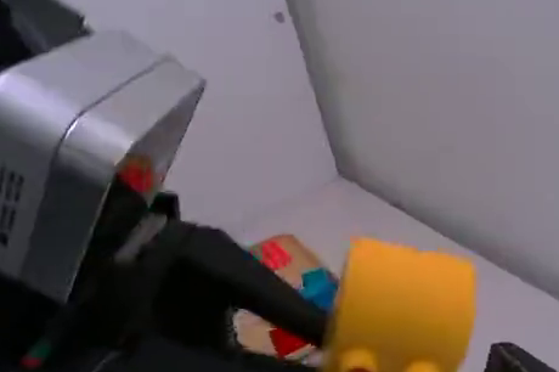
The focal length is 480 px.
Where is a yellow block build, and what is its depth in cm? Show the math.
Position in the image: (402, 319)
Edges: (331, 321), (464, 356)
Apparent size = √((464 - 331)² + (356 - 321)²) = 138 px
Actual size ≈ 3.2 cm
Distance from the camera = focal length · actual size / apparent size = 480 · 3.2 / 138 = 11.1 cm
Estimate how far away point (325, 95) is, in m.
0.848
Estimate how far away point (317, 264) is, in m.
0.645
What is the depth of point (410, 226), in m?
0.673
